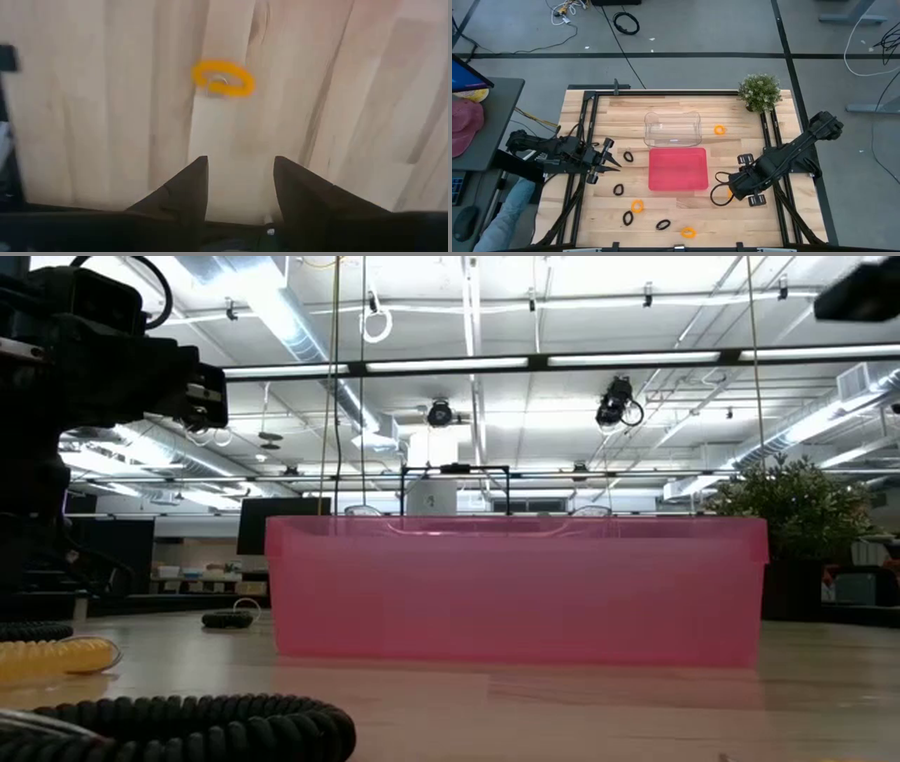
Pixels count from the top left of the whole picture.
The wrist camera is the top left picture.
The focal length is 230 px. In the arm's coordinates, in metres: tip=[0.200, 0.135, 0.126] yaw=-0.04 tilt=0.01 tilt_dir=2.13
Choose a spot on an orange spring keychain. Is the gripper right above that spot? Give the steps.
Orange spring keychain: pixel (223, 79)
Going straight down, the gripper lands at: (232, 97)
Gap right in the image ≈ -0.010 m
Gap up in the image ≈ 0.021 m
Image right, in the arm's axes = (cos(yaw), sin(yaw)) = (cos(-0.04), sin(-0.04)) = (0.999, -0.040)
Image up, in the arm's axes = (-sin(yaw), cos(yaw)) = (0.040, 0.999)
Move = gap right · image right + gap up · image up = -0.010 · (0.999, -0.040) + 0.021 · (0.040, 0.999) = (-0.009, 0.021) m
New position = tip + move = (0.200, 0.135) + (-0.009, 0.021) = (0.191, 0.156) m
Length of the move = √((-0.009)² + 0.021²) = 0.023 m
Lined up (within 0.02 m)? 0.023 ≥ 0.02, so no
